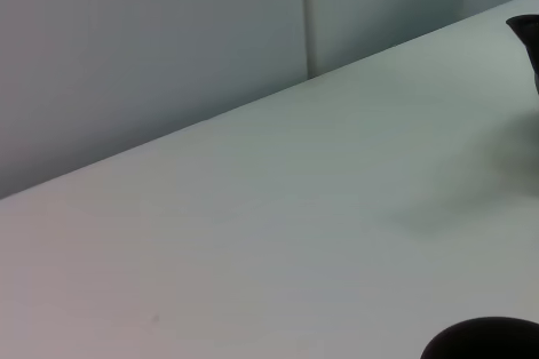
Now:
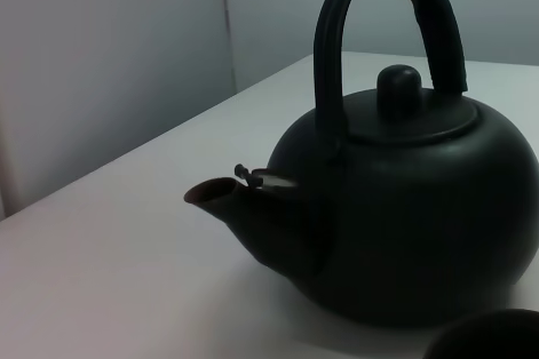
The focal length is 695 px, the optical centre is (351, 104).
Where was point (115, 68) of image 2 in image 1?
out of view
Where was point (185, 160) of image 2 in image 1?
[441, 55]
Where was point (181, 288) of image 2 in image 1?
[459, 129]
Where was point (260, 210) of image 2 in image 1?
out of view
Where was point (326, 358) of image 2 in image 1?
out of view
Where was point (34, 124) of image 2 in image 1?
[329, 14]
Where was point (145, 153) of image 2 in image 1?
[407, 48]
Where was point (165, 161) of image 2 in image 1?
[424, 54]
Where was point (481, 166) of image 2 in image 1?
out of view
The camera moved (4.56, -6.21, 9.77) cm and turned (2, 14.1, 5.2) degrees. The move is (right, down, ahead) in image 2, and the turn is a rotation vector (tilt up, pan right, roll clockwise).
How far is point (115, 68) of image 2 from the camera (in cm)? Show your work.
Match in image 1: out of view, so can't triangulate
Estimated depth ≈ 57.7 cm
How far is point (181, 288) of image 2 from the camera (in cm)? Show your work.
Match in image 1: (459, 129)
Lens distortion: small
With the camera's turn undone = (459, 129) rotated by (-2, -14.1, -5.2) degrees = (290, 151)
Disparity in y = 151 - 288 = -137 px
Pixels from centre = 151 - 104 = 47 px
Depth = (focal length * move down - pixels from centre * move ahead) / disparity = (695 * (-6.21) - 47 * 9.77) / (-137) = (-4315.95 - 459.19) / (-137) = -4775.14 / (-137) = 34.9 cm
